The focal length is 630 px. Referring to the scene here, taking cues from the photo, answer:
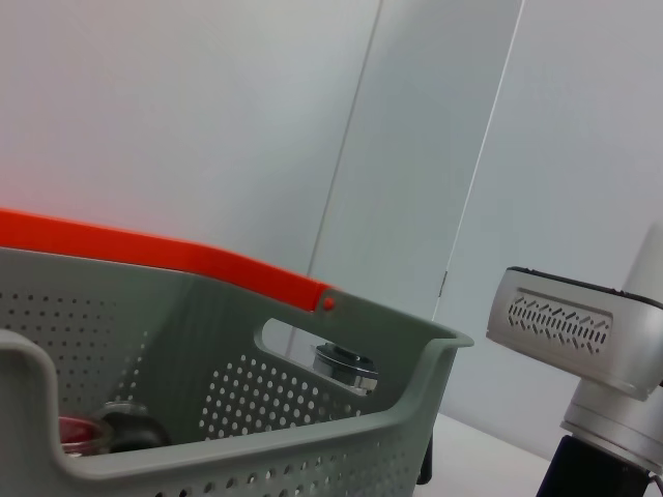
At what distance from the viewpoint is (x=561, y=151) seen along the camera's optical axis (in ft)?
3.008

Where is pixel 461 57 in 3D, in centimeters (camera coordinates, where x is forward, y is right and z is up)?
(84.7, 18.2, 26.0)

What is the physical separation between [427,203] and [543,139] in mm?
211

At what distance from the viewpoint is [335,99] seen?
643 millimetres

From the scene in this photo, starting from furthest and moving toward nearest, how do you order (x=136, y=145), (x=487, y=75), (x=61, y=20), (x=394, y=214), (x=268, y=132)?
(x=487, y=75)
(x=394, y=214)
(x=268, y=132)
(x=136, y=145)
(x=61, y=20)

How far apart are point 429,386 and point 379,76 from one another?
454 millimetres

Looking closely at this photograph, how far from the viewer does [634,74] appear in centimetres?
87.1

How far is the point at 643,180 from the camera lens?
85.1cm

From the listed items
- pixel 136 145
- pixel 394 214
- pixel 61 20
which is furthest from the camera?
pixel 394 214

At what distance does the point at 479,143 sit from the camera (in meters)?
0.983

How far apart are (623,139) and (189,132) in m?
0.636

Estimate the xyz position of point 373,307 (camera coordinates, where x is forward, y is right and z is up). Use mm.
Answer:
(430, 33, -37)

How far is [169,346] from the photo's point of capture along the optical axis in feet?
1.624

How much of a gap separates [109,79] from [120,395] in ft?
0.756

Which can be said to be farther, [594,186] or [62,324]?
[594,186]

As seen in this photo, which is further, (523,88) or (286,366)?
(523,88)

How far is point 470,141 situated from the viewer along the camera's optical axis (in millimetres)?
952

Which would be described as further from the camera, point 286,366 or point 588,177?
point 588,177

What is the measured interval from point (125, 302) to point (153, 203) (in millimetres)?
81

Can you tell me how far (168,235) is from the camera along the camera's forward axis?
1.677 ft

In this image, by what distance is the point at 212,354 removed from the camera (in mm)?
497

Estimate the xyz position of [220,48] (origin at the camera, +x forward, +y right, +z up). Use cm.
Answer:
(50.8, -8.4, 16.4)

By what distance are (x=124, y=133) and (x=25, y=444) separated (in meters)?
0.335
